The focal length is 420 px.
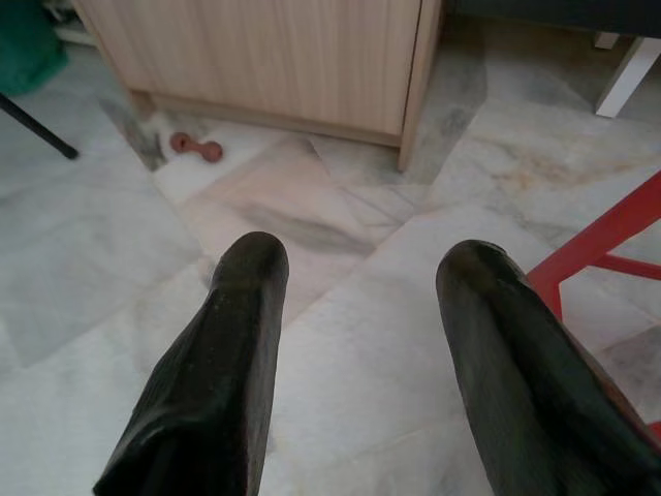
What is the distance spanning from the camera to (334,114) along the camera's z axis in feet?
2.43

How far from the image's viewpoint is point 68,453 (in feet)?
1.90

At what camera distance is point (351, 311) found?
67.1 centimetres

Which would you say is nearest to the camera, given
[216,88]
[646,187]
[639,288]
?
[646,187]

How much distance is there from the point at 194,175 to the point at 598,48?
0.98 meters

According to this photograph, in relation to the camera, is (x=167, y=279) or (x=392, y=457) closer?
(x=392, y=457)

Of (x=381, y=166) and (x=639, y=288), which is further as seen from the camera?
(x=381, y=166)

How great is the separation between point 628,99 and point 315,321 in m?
0.84

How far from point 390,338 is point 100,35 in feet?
2.39

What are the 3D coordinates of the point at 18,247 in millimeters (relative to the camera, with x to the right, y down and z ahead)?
(-597, -3, 776)

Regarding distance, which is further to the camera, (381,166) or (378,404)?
(381,166)

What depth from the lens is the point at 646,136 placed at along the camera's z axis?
860 mm

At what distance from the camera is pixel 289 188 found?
31.62 inches

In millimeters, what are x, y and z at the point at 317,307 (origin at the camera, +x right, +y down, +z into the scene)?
(-29, 94, 675)

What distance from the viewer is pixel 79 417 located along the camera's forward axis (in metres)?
0.60

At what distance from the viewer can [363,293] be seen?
68.7 cm

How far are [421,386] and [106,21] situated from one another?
78.7 centimetres

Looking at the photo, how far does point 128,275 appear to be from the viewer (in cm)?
72.5

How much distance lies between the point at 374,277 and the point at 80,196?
1.973 feet

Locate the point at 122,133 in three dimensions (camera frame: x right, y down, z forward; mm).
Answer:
(-460, -248, 892)

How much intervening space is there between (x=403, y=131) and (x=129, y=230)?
532 mm

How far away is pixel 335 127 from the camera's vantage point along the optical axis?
78.2cm

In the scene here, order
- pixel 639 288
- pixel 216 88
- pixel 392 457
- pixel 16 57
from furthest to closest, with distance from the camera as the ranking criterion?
pixel 16 57 > pixel 216 88 > pixel 639 288 > pixel 392 457
